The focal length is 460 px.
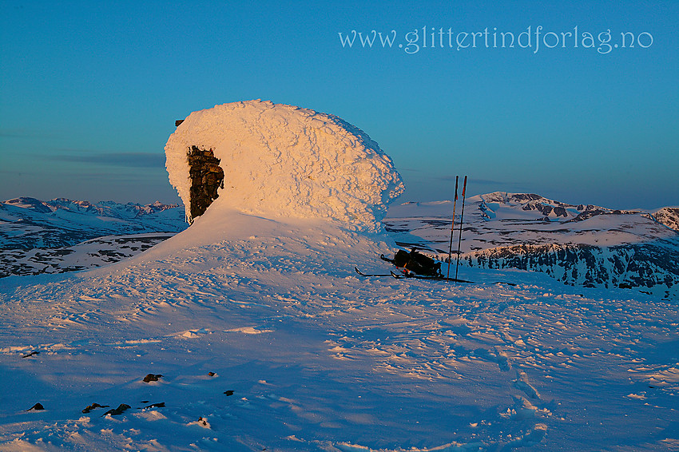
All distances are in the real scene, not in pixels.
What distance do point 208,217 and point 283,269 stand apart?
772 cm

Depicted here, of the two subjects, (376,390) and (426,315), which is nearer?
(376,390)

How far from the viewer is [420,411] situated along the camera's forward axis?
5672 millimetres

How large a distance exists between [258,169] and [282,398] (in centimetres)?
1644

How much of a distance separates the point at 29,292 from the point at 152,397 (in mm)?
9695

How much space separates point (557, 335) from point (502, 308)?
243 cm

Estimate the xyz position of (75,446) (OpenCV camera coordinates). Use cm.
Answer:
(-244, 203, 425)

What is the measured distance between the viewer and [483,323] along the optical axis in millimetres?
10328

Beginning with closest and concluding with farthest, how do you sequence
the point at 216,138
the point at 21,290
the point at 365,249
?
1. the point at 21,290
2. the point at 365,249
3. the point at 216,138

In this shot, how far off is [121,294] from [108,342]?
387cm

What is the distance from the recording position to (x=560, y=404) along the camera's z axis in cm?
601

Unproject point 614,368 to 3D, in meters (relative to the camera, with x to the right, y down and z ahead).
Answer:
(4.55, 2.36, 7.59)

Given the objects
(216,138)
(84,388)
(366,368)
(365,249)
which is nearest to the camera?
(84,388)

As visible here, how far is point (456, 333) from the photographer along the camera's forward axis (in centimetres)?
945

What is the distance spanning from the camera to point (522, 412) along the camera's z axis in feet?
19.0

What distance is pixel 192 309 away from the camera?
10.8 m

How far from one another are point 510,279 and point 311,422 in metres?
14.1

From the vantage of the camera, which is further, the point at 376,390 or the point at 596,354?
the point at 596,354

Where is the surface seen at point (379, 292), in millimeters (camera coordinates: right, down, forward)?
(1206, 1994, 13734)

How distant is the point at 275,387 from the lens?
634 cm

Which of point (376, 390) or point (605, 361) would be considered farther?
point (605, 361)

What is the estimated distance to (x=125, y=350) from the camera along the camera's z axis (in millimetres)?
7836

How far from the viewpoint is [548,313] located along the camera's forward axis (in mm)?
11477
